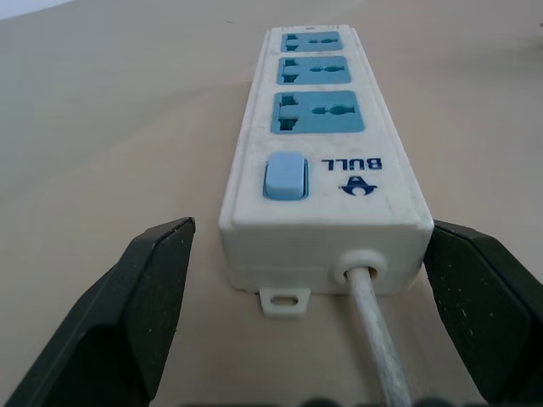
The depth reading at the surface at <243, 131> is 0.117 m.
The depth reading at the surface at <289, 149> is 0.105 m.
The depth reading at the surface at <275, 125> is 0.116 m.
